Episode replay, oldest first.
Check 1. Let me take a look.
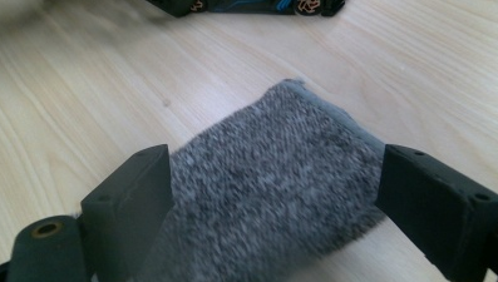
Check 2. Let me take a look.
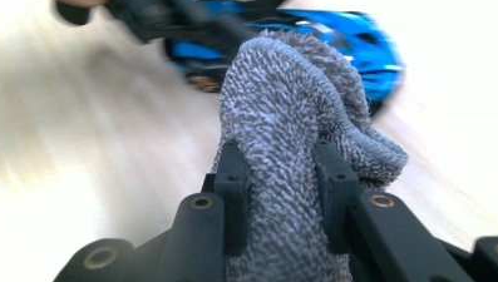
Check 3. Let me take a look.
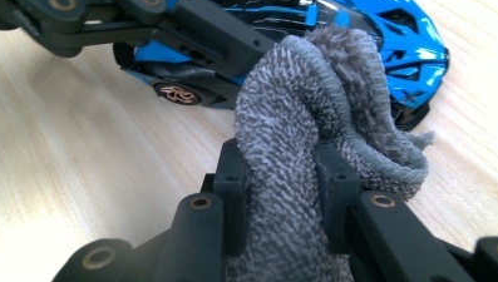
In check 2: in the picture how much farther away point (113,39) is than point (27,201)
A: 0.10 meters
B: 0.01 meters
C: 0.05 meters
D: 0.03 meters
C
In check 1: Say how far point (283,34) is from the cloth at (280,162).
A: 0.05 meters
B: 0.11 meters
B
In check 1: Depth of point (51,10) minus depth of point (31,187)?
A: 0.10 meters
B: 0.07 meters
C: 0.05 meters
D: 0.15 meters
B
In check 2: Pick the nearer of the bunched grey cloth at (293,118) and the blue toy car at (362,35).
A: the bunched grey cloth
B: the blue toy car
A
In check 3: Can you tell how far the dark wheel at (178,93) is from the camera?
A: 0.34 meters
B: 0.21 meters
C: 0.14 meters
C
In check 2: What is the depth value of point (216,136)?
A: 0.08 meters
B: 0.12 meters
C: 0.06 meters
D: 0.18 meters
D
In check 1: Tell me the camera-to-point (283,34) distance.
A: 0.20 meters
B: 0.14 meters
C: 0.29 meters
A
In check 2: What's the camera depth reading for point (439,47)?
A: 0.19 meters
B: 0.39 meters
A
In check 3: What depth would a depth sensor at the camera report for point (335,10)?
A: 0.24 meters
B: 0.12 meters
B
